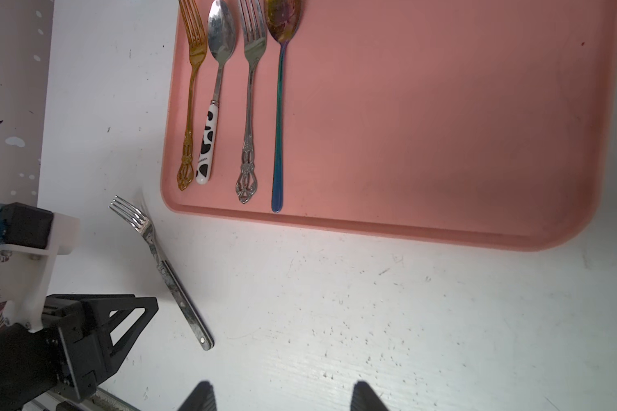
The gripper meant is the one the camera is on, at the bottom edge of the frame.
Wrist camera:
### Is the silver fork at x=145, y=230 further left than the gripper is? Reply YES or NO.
YES

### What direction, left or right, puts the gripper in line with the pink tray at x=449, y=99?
Right, judging by the image.

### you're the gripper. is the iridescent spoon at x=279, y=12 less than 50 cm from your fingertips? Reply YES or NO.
YES

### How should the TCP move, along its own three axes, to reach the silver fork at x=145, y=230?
Move 18 cm left, 6 cm down and 26 cm forward.

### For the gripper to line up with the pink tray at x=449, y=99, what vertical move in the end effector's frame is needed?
Just 8 cm up.

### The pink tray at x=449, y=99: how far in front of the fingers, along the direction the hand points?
Roughly 17 cm.

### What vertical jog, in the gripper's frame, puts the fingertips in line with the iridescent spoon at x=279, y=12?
Move the gripper 15 cm up.

